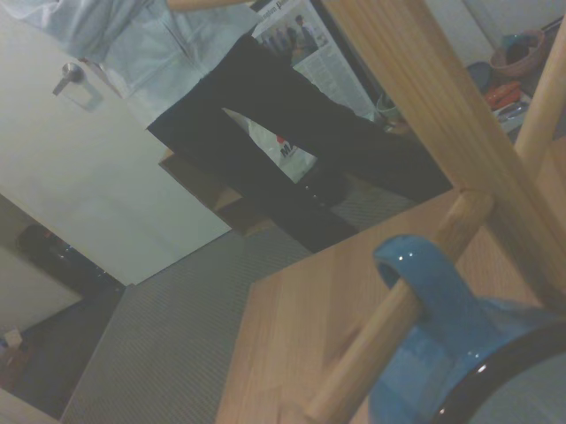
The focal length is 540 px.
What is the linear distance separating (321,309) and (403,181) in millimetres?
1054

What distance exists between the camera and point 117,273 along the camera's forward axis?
3.079 meters

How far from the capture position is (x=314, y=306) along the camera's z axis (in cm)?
55.2

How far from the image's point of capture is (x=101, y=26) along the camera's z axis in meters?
1.227

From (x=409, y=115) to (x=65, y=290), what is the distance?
11.659 ft

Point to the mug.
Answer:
[442, 362]

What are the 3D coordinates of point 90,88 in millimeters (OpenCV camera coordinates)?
(-806, -541, 2321)

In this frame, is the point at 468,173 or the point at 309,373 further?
the point at 309,373

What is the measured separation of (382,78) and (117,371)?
2583 millimetres

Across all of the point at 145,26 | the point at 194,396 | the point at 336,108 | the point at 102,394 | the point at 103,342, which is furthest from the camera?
the point at 103,342

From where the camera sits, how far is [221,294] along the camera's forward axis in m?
2.314

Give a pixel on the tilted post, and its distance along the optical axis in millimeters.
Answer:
(424, 98), 145 millimeters

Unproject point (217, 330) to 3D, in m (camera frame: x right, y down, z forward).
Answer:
(-0.250, 0.453, 2.133)

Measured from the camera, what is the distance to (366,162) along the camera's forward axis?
1.505 m

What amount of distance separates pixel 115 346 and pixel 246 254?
0.866m

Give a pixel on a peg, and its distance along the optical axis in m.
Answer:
(389, 327), 0.138 m

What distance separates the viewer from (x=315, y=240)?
166.6 cm

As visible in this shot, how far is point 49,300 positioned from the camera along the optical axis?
11.358 feet

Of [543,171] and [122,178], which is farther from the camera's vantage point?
[122,178]

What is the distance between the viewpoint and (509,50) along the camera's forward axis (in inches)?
71.83
